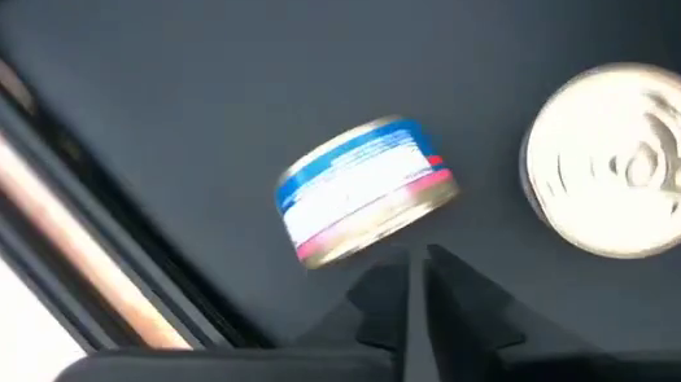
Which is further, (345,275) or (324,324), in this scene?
(345,275)

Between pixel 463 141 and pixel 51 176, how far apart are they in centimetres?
25.8

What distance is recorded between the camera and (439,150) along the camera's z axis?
0.790ft

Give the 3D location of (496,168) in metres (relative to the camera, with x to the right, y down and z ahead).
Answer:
(0.089, -0.013, 0.234)

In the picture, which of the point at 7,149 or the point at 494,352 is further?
the point at 7,149

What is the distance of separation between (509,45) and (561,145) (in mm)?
74

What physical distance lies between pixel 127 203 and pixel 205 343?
0.104m

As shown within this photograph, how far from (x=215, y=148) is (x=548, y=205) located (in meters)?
0.195

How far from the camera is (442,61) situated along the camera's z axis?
0.240 m

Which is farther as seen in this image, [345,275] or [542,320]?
[345,275]

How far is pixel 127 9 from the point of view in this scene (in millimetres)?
280

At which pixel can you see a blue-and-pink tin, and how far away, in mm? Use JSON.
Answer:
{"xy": [365, 192], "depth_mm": 172}

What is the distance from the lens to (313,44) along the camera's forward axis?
0.256 m

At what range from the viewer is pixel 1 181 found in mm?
288

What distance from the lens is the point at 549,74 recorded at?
227 millimetres

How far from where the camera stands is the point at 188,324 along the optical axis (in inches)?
10.36

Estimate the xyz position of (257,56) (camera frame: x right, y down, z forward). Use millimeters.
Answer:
(-50, -83, 264)

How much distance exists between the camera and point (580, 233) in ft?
0.624
